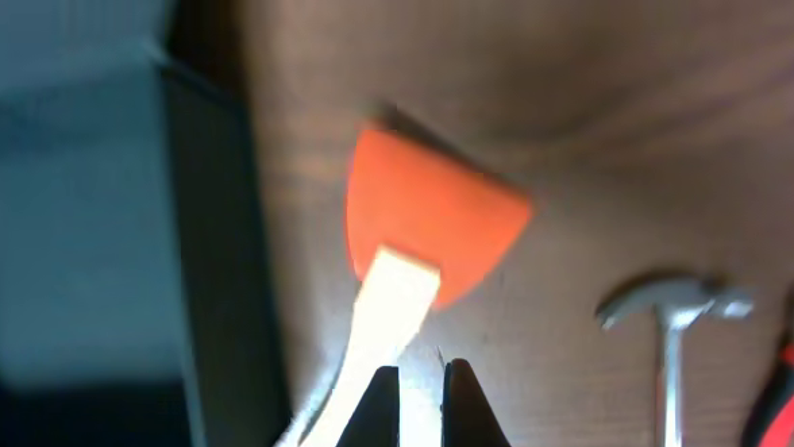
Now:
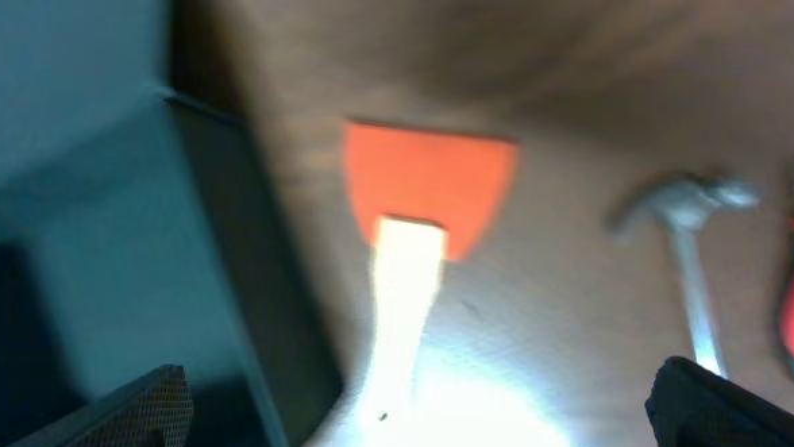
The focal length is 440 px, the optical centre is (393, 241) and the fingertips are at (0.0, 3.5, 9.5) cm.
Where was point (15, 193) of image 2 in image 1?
out of view
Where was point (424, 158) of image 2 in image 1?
[436, 192]
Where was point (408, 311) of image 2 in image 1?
[379, 351]
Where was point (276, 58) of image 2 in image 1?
[294, 46]
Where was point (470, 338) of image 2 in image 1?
[435, 392]
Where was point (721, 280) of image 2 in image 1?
[697, 384]
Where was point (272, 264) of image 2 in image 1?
[245, 273]
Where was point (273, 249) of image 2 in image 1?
[250, 255]
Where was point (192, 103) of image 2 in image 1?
[189, 75]
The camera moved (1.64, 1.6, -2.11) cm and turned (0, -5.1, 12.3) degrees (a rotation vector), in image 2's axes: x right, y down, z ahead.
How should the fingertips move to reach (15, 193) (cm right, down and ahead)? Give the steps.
Match in image 1: out of view, so can't triangulate
Estimated depth ≈ 24.4 cm
Right of the camera ≈ -21.2 cm
Down from the camera ≈ -2.7 cm
From the fingertips = (right, down, depth) - fingertips = (-21.2, -2.7, 24.4) - (0.0, 3.5, 9.5) = (-21.2, -6.2, 14.9) cm
Is that point where the fingertips would close? no
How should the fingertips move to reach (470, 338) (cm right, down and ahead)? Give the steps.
Match in image 1: (435, 392)
Lens distortion: small
Corrected for the turn = (435, 392) rotated by (0, 5.1, -12.3) degrees = (507, 378)
Disparity in y = 378 - 338 = 40 px
Pixels from centre = 378 - 241 = 137 px
Depth = (focal length * move down - pixels from centre * move ahead) / disparity = (440 * 1.6 - 137 * (-2.11)) / 40 = (704 - (-289.07)) / 40 = 993.07 / 40 = 24.8 cm
Right of the camera = (x - centre x) * depth / focal length = (470 - 393) * 24.8 / 440 = 4.3 cm
Down from the camera = (y - centre y) * depth / focal length = (338 - 241) * 24.8 / 440 = 5.5 cm
From the fingertips = (right, down, depth) - fingertips = (4.3, 5.5, 24.8) - (0.0, 3.5, 9.5) = (4.3, 2.0, 15.3) cm
Is that point where the fingertips would close? no
